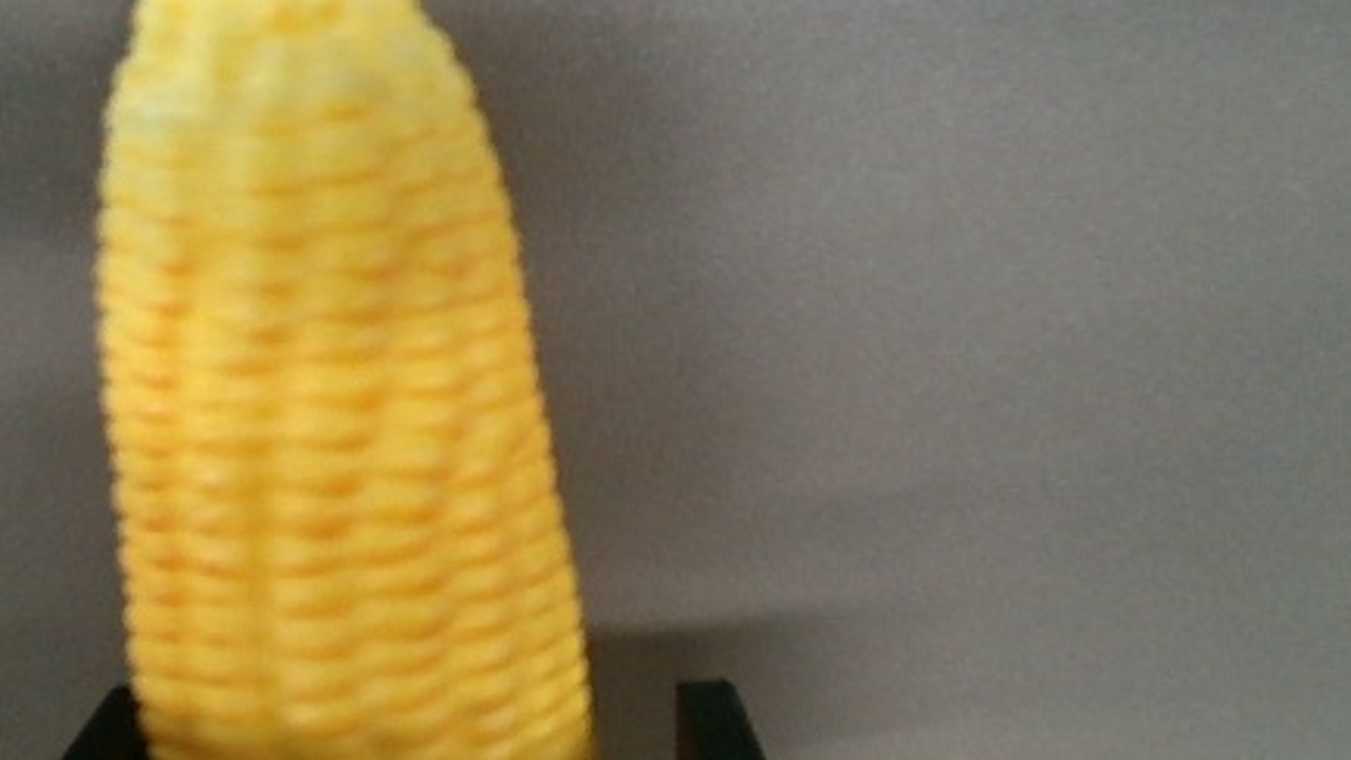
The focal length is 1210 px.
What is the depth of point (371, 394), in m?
0.116
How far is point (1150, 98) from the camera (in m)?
0.137
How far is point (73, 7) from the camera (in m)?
0.130
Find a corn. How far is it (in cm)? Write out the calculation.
Pixel: (343, 546)
Endpoints: (108, 405), (532, 365)
Size in pixels = √((532 - 108)² + (405 - 365)²) = 426 px
Physical size ≈ 4.4 cm
Distance = focal length · physical size / size in pixels = 1210 · 4.4 / 426 = 12.5 cm
